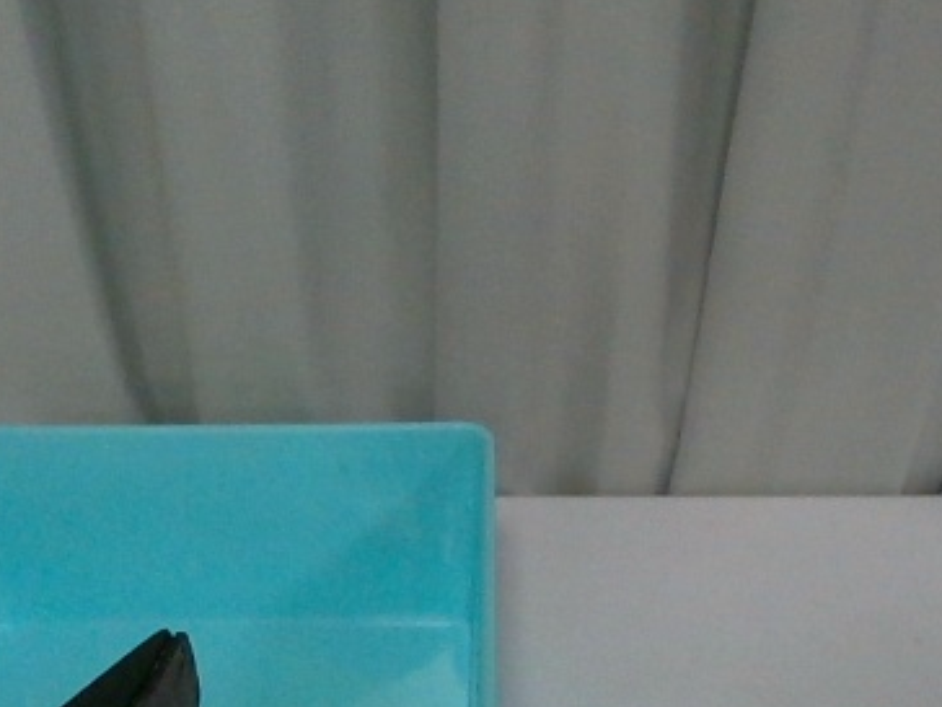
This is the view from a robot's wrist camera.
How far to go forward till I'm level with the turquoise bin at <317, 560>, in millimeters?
about 289 mm
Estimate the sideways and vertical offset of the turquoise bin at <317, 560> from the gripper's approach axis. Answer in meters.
0.091 m to the left, then 0.213 m down
